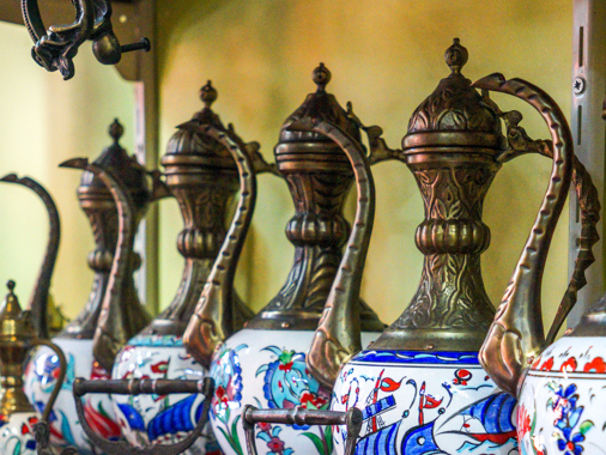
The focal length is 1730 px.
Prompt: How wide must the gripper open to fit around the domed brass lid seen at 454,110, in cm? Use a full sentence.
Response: The domed brass lid seen at 454,110 is approximately 6.9 cm in width.

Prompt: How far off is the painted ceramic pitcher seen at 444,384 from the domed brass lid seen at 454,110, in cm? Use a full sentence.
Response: The distance from the domed brass lid seen at 454,110 to the painted ceramic pitcher seen at 444,384 is 18.9 cm.

